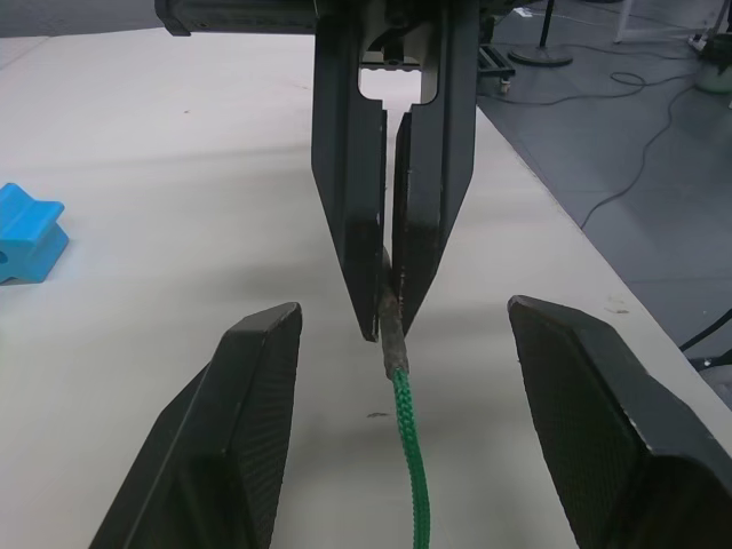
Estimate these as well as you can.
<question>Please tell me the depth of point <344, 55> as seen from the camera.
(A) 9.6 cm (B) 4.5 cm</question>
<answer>(A) 9.6 cm</answer>
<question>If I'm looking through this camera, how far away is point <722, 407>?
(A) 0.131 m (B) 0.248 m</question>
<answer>(A) 0.131 m</answer>
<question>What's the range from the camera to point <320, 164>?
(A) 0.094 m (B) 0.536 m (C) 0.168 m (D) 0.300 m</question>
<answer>(A) 0.094 m</answer>
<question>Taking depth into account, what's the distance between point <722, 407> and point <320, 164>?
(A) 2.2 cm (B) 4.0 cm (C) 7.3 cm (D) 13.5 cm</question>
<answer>(D) 13.5 cm</answer>
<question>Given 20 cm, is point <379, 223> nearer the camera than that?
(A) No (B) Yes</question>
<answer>(B) Yes</answer>
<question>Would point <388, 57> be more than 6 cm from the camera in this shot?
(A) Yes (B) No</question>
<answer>(A) Yes</answer>
